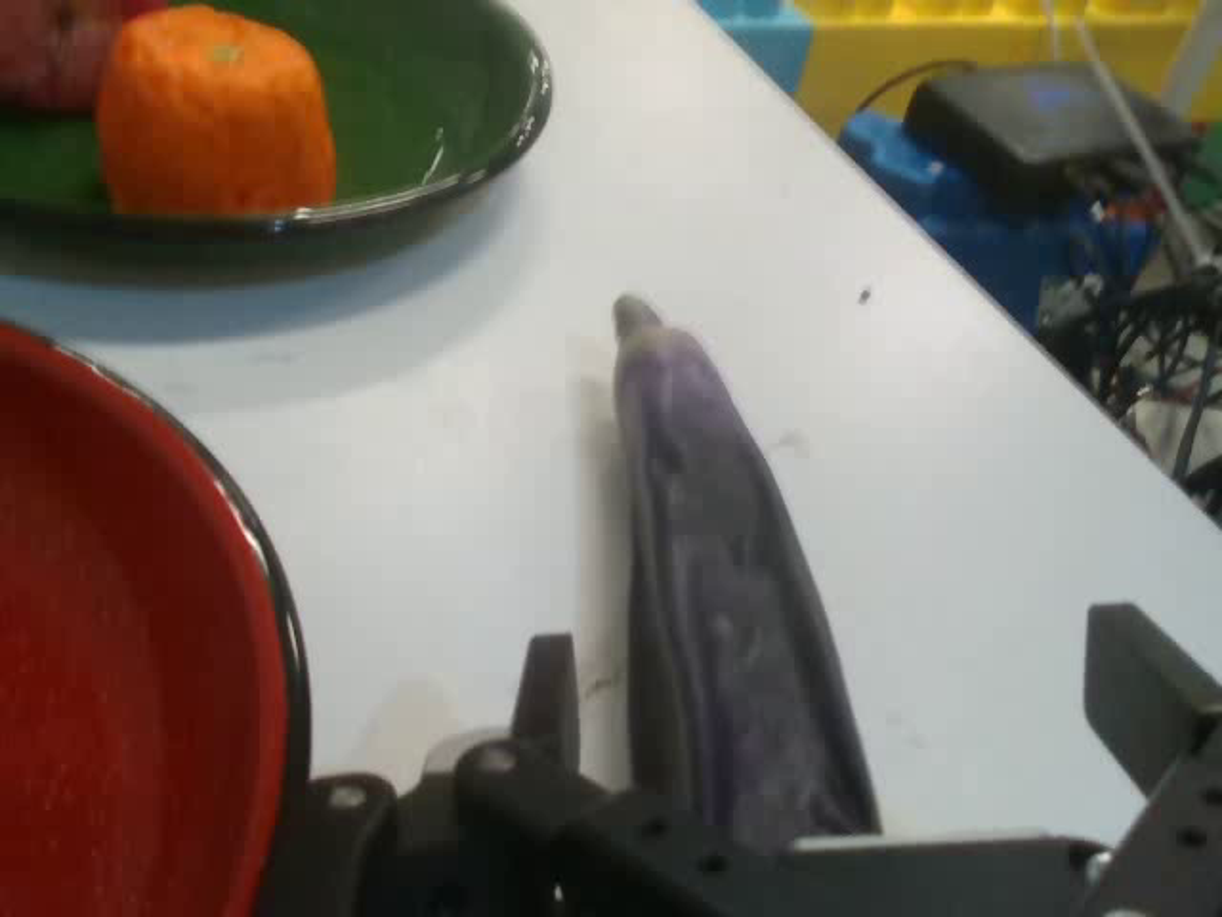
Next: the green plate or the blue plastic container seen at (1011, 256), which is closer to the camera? The green plate.
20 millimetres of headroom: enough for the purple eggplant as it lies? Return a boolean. False
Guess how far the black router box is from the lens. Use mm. Around 937 millimetres.
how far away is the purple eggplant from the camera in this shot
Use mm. Around 217 millimetres.
